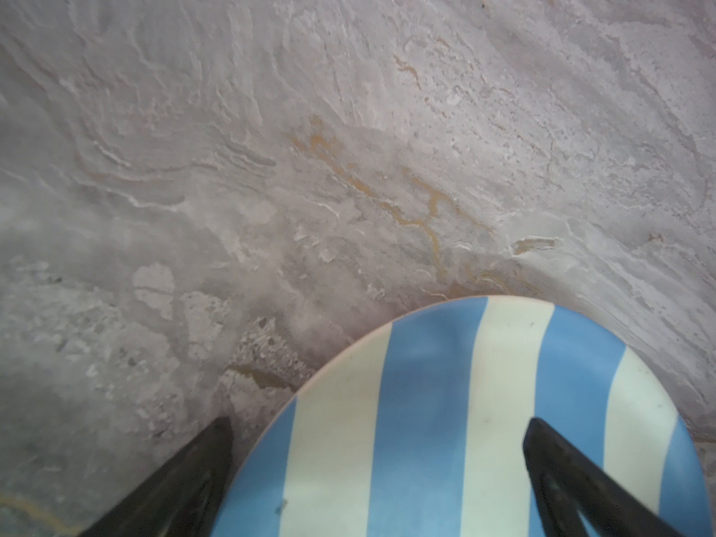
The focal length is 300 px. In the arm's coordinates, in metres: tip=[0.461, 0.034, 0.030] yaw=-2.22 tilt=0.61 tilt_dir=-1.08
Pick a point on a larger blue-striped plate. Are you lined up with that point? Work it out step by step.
Larger blue-striped plate: at (388, 453)
Going straight down, the gripper lands at: (368, 426)
Gap right in the image ≈ 0.007 m
Gap up in the image ≈ -0.010 m
Image right, in the arm's axes = (cos(yaw), sin(yaw)) = (cos(-2.22), sin(-2.22)) = (-0.605, -0.797)
Image up, in the arm's axes = (-sin(yaw), cos(yaw)) = (0.797, -0.605)
Move = gap right × image right + gap up × image up = 0.007 × (-0.605, -0.797) + (-0.010) × (0.797, -0.605) = (-0.012, 0.000) m
New position = tip + move = (0.461, 0.034) + (-0.012, 0.000) = (0.449, 0.034) m
Distance to move = √((-0.012)² + 0.000²) = 0.012 m
Lined up (within 0.02 m)? 0.012 < 0.02, so yes
